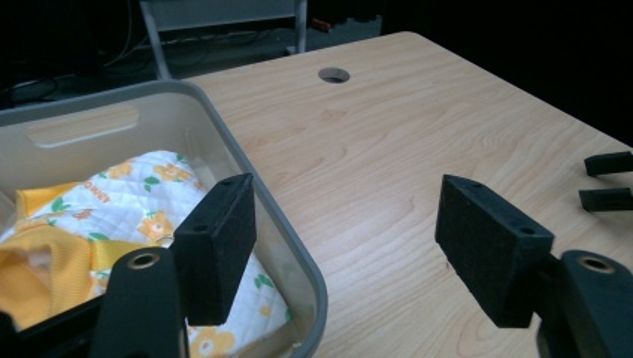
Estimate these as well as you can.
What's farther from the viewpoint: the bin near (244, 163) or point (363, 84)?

point (363, 84)

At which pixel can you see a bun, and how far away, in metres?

no bun visible

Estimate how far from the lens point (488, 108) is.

0.469 m

